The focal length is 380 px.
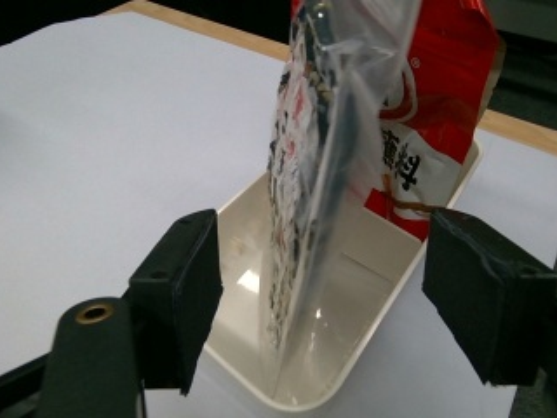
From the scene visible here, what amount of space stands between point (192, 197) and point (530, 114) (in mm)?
1656

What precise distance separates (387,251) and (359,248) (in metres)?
0.027

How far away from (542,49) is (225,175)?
2066 mm

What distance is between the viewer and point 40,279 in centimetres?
31.7

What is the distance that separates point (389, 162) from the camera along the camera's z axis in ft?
0.805

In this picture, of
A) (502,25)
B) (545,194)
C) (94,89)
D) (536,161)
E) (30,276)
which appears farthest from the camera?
(502,25)

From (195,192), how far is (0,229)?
179 millimetres

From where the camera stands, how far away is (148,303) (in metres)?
0.068

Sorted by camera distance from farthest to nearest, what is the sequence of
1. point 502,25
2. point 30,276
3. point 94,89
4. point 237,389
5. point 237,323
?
1. point 502,25
2. point 94,89
3. point 30,276
4. point 237,323
5. point 237,389

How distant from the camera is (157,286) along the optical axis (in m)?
0.068

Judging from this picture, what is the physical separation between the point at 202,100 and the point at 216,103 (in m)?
0.021

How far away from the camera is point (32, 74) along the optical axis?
0.538 m

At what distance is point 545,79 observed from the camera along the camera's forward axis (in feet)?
5.528

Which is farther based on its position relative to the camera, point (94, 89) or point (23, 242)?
point (94, 89)

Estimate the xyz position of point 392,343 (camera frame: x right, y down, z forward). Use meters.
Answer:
(0.083, 0.098, 0.271)

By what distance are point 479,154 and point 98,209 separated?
332mm

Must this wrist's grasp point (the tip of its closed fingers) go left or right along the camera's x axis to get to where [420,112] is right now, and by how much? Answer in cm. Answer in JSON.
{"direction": "right", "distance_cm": 6.7}

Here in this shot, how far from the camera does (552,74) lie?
171.1cm

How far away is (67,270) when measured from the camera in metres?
0.322

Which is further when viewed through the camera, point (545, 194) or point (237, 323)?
point (545, 194)

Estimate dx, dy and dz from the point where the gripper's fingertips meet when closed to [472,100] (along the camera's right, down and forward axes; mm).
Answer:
(85, -61, 74)

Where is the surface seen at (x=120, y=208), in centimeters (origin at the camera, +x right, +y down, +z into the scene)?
(-15.0, -0.1, 36.5)

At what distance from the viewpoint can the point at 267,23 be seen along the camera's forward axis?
168.1 centimetres

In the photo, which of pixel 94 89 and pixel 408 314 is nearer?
pixel 408 314

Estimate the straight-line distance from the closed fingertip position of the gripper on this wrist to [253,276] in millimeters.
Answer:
201

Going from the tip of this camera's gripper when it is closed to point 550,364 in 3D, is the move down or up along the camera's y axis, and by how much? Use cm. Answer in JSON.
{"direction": "down", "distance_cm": 2.1}

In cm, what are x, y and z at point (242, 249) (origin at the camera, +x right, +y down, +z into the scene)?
(-3.0, 3.4, 32.0)
